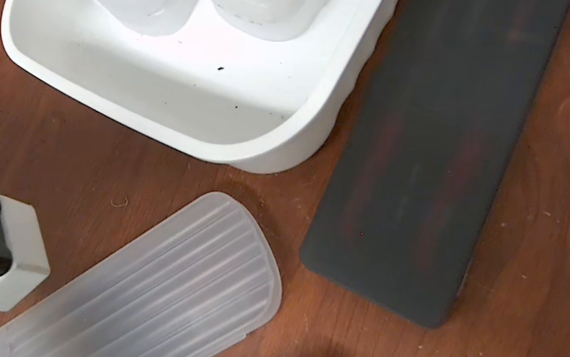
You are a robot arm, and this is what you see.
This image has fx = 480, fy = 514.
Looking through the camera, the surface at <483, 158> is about 24.5 centimetres away.
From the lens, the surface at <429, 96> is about 25.8 centimetres away.
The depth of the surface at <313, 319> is 26.4 centimetres.
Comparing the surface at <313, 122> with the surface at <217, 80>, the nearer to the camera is the surface at <313, 122>.
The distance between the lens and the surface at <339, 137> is 28.6 centimetres.
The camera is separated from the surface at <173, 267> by 28.8 centimetres.
